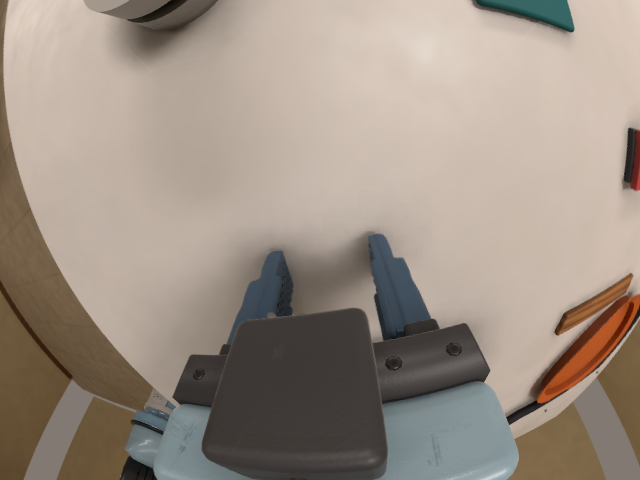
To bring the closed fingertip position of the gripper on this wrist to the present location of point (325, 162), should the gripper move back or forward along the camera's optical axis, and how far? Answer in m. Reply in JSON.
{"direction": "back", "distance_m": 0.022}

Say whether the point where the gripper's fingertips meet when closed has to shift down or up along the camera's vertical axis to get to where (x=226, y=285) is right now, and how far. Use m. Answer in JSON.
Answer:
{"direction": "down", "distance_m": 0.021}

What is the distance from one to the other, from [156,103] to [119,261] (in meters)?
0.141

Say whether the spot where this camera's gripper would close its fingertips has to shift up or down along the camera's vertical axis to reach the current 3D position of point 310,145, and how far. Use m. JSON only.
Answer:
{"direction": "up", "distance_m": 0.065}

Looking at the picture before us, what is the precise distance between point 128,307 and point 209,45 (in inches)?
9.65

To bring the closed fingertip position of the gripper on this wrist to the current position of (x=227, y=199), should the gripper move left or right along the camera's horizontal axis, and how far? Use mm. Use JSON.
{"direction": "left", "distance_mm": 62}

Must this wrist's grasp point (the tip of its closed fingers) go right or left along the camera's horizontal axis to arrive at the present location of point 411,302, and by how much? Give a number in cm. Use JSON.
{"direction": "right", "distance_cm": 3.0}

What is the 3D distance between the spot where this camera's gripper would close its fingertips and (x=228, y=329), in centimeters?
11.8

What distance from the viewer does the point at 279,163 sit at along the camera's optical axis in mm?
136

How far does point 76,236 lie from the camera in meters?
0.162

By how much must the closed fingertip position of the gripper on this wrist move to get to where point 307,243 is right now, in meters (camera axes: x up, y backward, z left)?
(0.011, -0.003, 0.013)

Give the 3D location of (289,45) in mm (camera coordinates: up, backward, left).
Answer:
(103, -104, 16)

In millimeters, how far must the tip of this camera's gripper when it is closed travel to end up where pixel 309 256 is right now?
15

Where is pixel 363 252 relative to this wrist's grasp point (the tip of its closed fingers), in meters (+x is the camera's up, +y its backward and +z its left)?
(0.005, -0.005, -0.023)

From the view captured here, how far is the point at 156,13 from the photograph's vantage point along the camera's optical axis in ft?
0.235

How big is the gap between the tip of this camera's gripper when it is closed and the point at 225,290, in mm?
85

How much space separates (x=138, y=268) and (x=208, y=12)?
7.79 inches

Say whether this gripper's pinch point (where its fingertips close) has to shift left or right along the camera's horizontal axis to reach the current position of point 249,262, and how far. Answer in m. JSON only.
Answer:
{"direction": "left", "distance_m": 0.054}

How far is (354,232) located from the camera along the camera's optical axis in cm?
15.6

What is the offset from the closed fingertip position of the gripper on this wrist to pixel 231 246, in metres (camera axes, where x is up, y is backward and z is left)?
(0.009, -0.005, 0.065)
